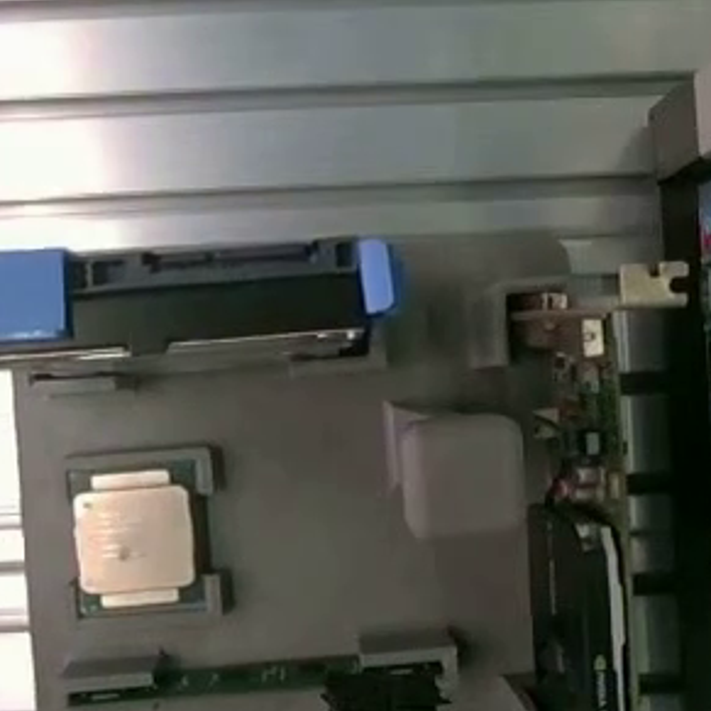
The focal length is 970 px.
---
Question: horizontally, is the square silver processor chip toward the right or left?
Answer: left

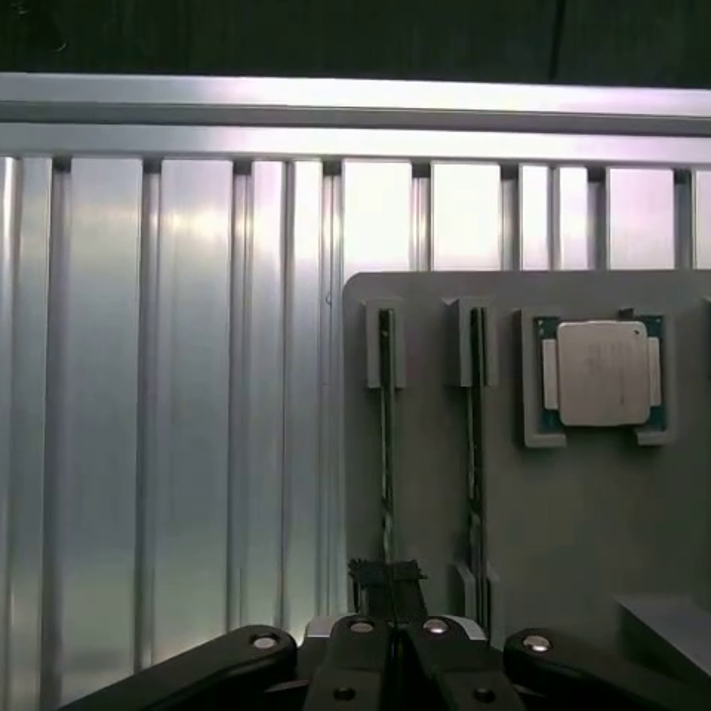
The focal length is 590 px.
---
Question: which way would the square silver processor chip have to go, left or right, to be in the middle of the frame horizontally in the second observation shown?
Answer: left

